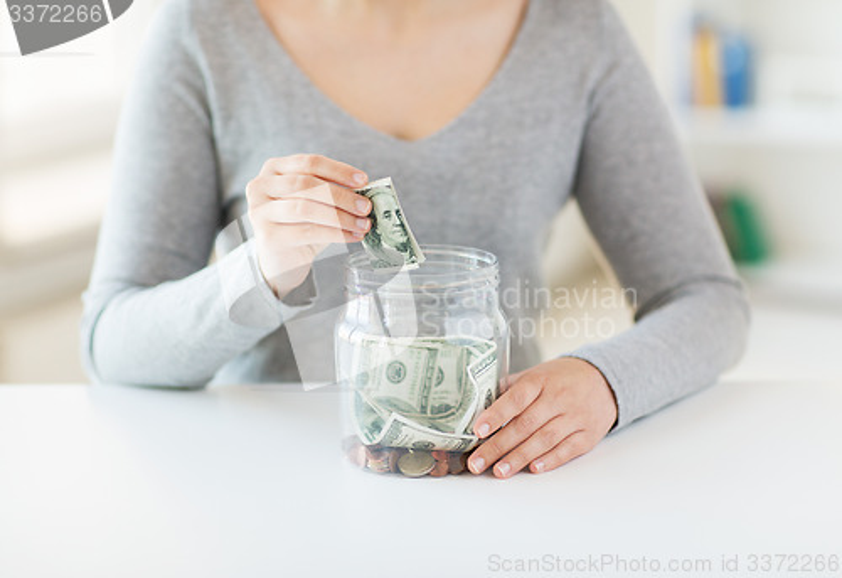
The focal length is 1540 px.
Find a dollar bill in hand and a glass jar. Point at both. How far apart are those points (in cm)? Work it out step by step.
Dollar bill in hand: pixel (389, 230), depth ≈ 112.5 cm
Glass jar: pixel (420, 359), depth ≈ 108.9 cm
Offset across the image ≈ 9.6 cm
Depth offset = 112.5 − 108.9 = 3.6 cm
Straight-line distance = √(offset across the image² + depth offset²) = √(9.6² + 3.6²) = 10.3 cm
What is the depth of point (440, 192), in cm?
142.6
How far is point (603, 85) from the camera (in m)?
1.45
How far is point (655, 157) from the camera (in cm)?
143.7
